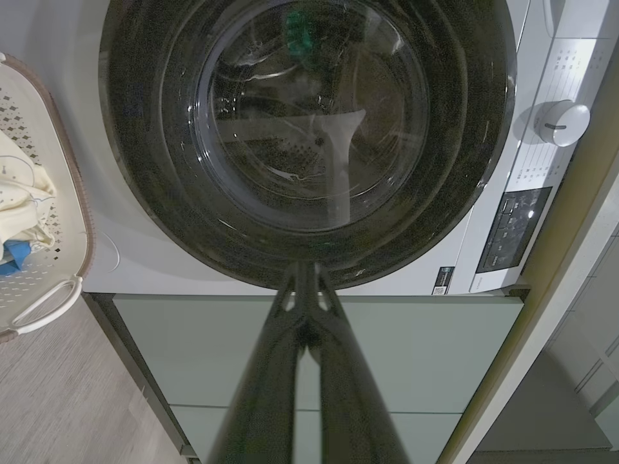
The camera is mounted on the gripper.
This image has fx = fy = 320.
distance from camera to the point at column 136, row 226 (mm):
499
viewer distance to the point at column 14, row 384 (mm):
492
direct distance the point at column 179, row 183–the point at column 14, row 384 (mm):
444
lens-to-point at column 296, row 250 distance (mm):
487
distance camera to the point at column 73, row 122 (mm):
407
